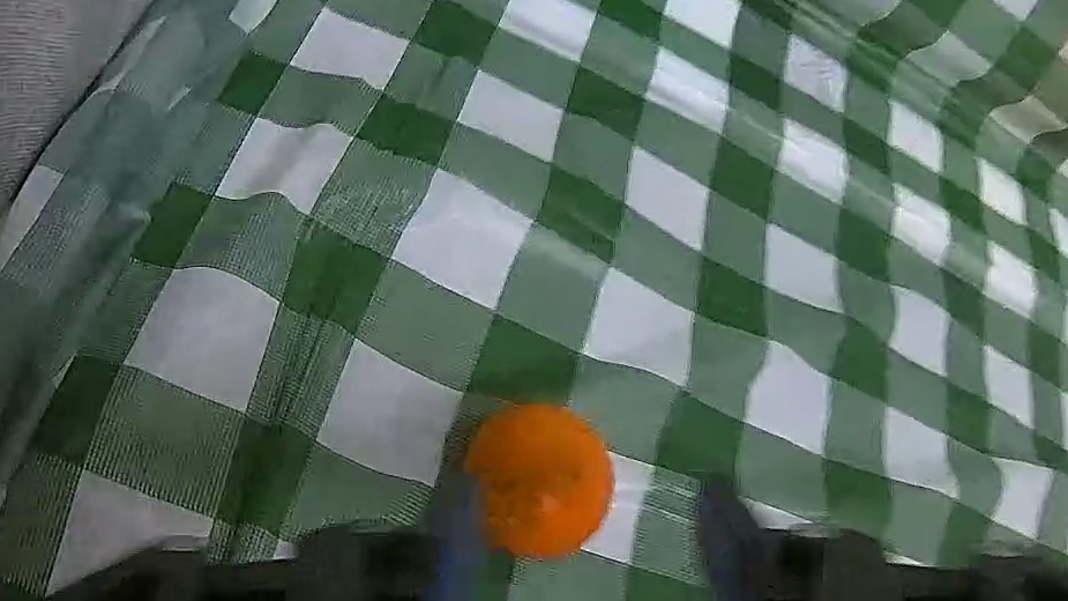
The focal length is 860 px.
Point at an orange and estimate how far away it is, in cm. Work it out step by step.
Pixel: (537, 462)
Edge pixels: (518, 404), (566, 554)
Apparent span = sqrt((566 - 518)**2 + (554 - 404)**2) = 157 px
Real span ~ 3.9 cm
Depth = focal length * real span / apparent span = 860 * 3.9 / 157 = 21.4 cm
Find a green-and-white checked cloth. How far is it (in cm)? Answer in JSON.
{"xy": [916, 14], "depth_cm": 38.3}
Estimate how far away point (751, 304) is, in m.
0.300
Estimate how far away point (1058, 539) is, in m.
0.325
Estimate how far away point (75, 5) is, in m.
0.165
